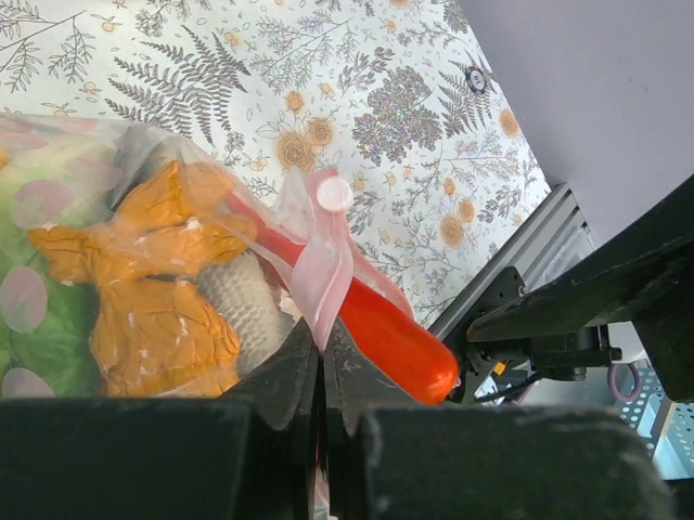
**Question:** depth of the point at [130, 218]
A rough figure will do.
**Answer:** Close to 8 inches.

**Question:** What depth does the camera see the point at [361, 330] at? A rough figure will do.
**Answer:** Roughly 9 inches.

**Question:** Tell me if the point at [689, 375] is beyond 10 inches from the camera.
**Answer:** no

**Question:** The point at [343, 139] vs the point at [389, 359]: how much deeper into the scene is the first? A rough figure will do.
**Answer:** The point at [343, 139] is farther by 11 inches.

